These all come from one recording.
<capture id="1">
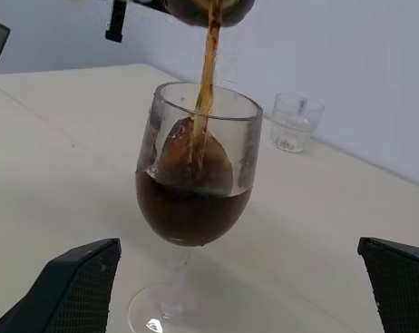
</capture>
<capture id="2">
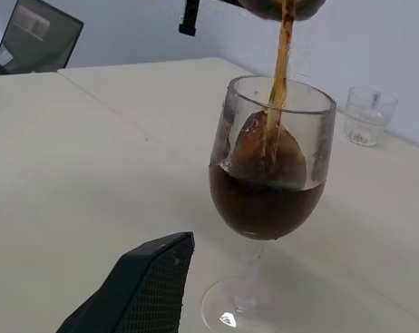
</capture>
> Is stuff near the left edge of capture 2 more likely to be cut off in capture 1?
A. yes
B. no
A.
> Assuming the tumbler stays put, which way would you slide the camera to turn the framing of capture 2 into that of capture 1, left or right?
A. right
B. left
A.
